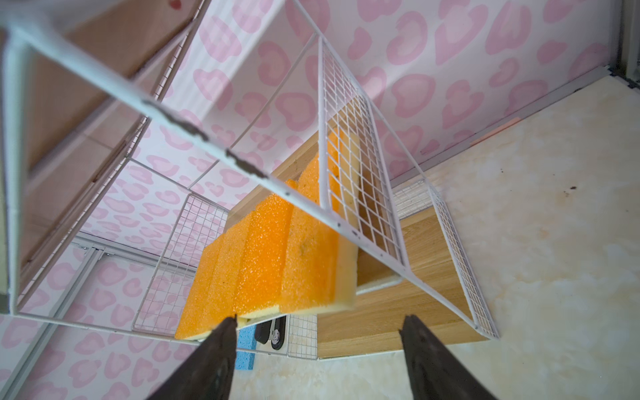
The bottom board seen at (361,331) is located 33.7 cm from the end effector's fingertips.
